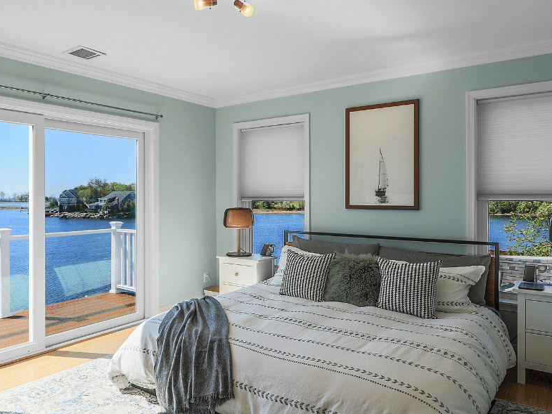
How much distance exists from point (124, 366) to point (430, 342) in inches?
77.3

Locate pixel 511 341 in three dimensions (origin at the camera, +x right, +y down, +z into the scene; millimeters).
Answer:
(1856, 1070, 3795)

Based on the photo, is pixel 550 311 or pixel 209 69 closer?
pixel 550 311

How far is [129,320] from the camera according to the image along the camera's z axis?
4524 millimetres

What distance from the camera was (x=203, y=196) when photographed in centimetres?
529

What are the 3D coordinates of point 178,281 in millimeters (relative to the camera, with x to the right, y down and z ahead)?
(-1120, 853, 4974)

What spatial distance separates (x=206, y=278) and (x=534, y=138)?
3.59 m

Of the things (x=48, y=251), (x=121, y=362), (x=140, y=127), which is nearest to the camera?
(x=121, y=362)

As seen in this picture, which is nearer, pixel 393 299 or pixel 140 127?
pixel 393 299

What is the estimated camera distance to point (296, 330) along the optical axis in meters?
2.74

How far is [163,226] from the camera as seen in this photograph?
475cm

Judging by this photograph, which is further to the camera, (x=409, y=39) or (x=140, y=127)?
(x=140, y=127)

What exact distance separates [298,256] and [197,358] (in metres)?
1.51

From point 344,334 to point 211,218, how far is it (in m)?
3.03

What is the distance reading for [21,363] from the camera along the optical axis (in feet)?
11.4

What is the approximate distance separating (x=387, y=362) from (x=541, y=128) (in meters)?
2.56

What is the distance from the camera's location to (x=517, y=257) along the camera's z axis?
13.2 feet

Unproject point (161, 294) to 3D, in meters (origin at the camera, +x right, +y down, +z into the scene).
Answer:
(-1.27, 0.96, 4.76)

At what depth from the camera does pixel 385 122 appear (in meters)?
4.35

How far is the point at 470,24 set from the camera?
128 inches

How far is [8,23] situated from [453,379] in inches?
137

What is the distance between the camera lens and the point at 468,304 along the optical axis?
3.43 m

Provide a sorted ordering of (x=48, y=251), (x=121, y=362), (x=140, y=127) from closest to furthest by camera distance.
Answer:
(x=121, y=362) < (x=48, y=251) < (x=140, y=127)
